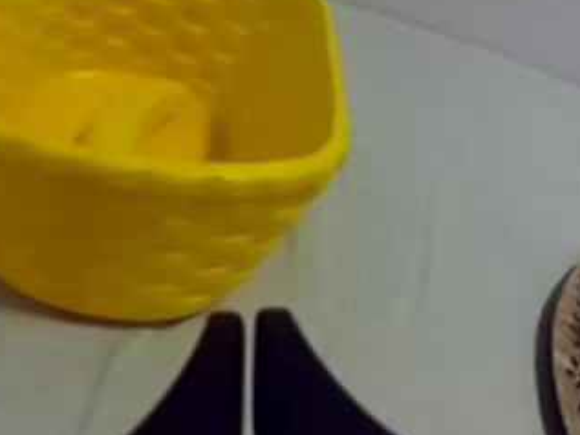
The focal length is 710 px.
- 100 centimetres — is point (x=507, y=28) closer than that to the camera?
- Yep.
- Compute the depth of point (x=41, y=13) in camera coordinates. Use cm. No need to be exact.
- It's 42 centimetres away.
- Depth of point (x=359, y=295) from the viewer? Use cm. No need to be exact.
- About 42 centimetres.
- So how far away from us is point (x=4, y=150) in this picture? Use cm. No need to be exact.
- Somewhere near 26 centimetres.
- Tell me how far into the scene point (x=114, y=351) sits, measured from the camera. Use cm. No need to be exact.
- Roughly 34 centimetres.
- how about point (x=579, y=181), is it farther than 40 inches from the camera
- Nope.
